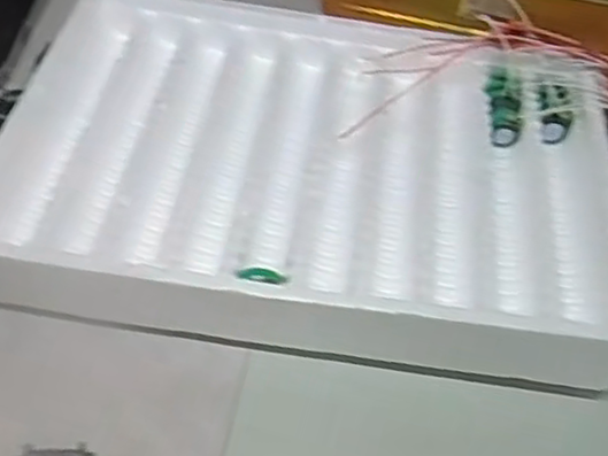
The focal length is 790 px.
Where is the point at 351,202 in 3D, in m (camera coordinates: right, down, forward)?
(0.027, -0.014, 0.448)

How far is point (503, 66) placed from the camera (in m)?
0.51

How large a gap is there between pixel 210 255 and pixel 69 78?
0.521 ft

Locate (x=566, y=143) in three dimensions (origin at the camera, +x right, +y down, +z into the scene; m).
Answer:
(0.166, -0.054, 0.503)

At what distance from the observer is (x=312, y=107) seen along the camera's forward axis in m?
0.50

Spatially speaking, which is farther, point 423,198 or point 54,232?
point 423,198

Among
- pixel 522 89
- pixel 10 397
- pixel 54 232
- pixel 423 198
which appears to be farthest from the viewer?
pixel 522 89

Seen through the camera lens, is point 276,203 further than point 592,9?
No

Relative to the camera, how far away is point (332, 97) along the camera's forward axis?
0.51 meters

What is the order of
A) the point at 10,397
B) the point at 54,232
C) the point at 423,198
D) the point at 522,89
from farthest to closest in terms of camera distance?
1. the point at 522,89
2. the point at 423,198
3. the point at 54,232
4. the point at 10,397

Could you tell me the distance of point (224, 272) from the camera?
40.5 centimetres

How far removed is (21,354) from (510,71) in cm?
34.0

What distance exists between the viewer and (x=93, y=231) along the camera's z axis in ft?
1.37

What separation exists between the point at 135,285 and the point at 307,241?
0.09 meters

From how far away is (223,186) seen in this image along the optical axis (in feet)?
1.48

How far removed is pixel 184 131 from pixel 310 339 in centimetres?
15.8

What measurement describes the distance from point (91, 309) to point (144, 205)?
66 mm

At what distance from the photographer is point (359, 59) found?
528 mm

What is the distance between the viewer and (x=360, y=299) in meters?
0.39

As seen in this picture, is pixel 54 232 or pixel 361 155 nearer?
pixel 54 232

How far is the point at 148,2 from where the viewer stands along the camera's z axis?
1.771ft

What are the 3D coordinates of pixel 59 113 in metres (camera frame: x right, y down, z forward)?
(-0.143, -0.067, 0.468)

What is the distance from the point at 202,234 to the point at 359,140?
0.391ft
